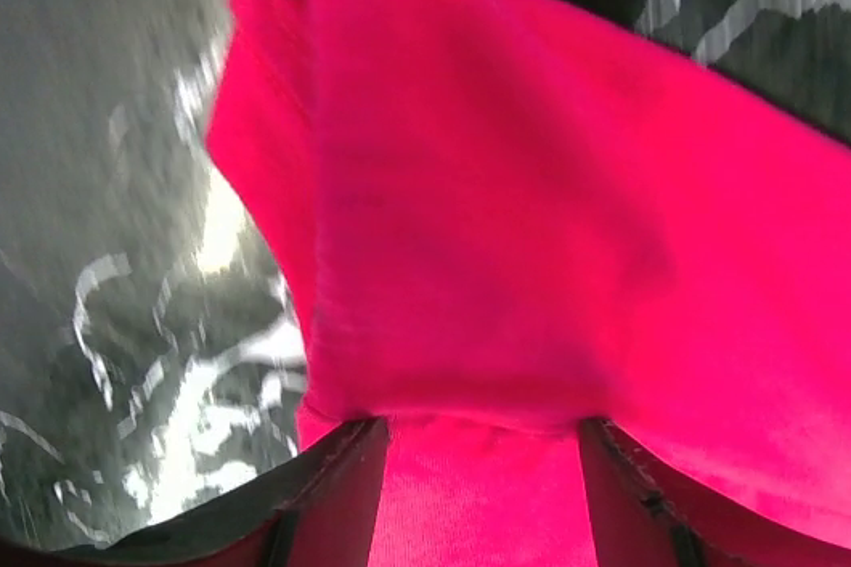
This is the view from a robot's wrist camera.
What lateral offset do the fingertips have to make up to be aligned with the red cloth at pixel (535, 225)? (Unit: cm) Right: 1.1 cm
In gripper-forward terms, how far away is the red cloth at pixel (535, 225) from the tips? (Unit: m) 0.014 m
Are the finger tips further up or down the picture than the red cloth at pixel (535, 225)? Down
